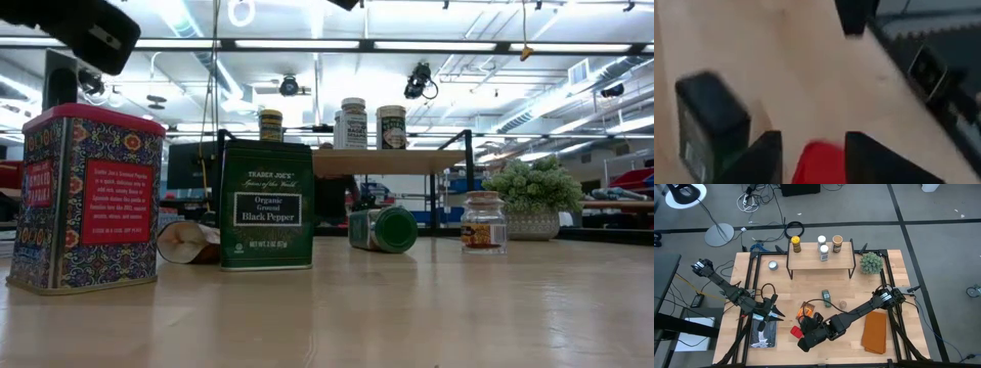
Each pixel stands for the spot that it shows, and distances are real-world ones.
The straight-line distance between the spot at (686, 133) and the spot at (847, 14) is 16 cm.
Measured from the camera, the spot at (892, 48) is 49 cm away.
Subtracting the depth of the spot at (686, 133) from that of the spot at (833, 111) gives 11 cm.
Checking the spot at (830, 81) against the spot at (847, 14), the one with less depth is the spot at (847, 14).
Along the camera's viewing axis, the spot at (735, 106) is 26 cm out.
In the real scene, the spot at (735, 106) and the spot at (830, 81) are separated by 18 cm, point to point.
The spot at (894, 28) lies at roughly 203 cm from the camera.
